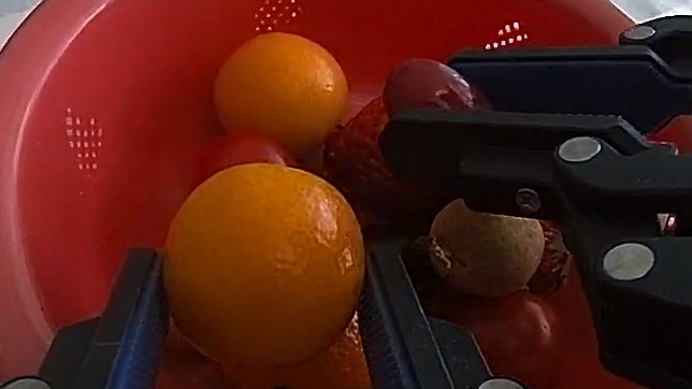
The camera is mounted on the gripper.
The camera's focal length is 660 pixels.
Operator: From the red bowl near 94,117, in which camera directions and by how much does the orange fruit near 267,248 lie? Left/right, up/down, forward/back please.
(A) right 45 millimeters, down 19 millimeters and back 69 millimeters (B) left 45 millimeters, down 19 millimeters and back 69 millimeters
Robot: A
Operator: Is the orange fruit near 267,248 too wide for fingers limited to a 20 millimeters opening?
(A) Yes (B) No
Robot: A
